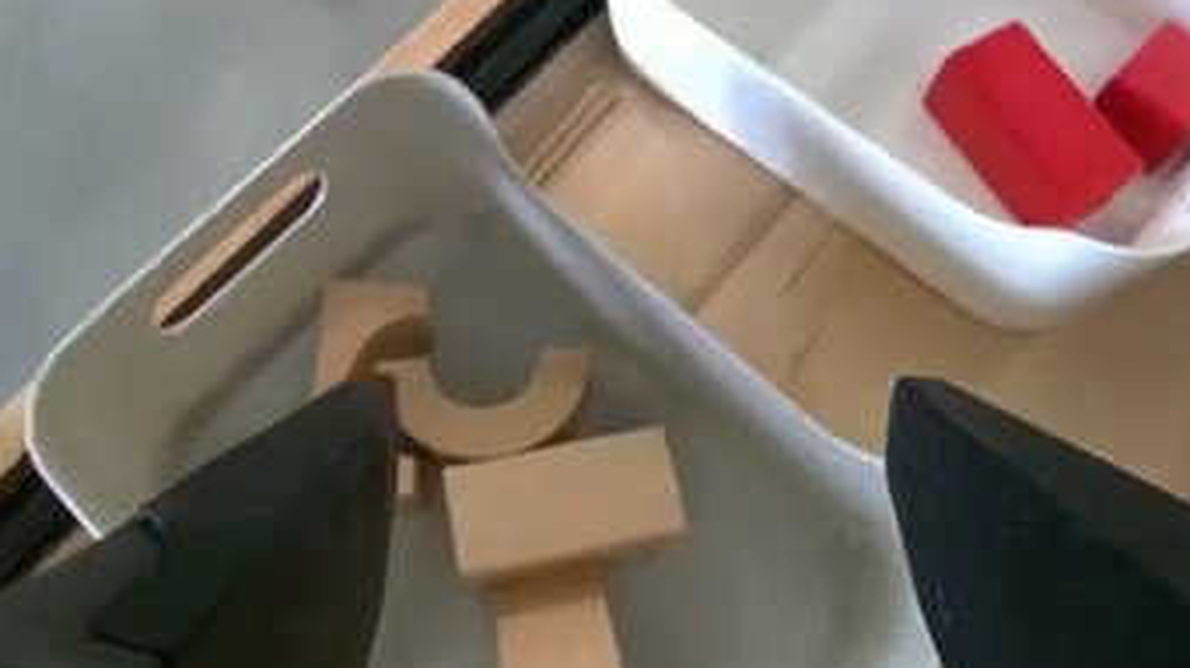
Q1. What distance separates the red block located at [1048, 152] from the camera? Round it.
A1. It's 14 inches away.

Q2. Give the depth of the plain wood block located at [565, 505] relative to the camera. Round it.
A2. Looks like 12 inches.

